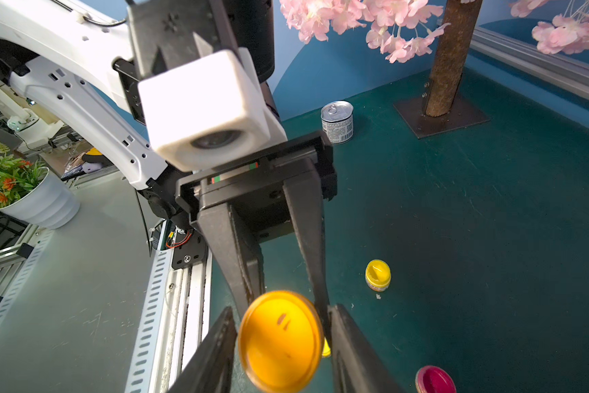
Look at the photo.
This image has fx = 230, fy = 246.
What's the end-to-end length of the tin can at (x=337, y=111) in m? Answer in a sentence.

In real life, the tin can at (x=337, y=111) is about 0.10 m long.

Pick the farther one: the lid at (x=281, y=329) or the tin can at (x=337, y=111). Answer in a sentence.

Out of the lid at (x=281, y=329) and the tin can at (x=337, y=111), the one further from the camera is the tin can.

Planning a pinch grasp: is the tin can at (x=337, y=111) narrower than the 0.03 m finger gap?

No.

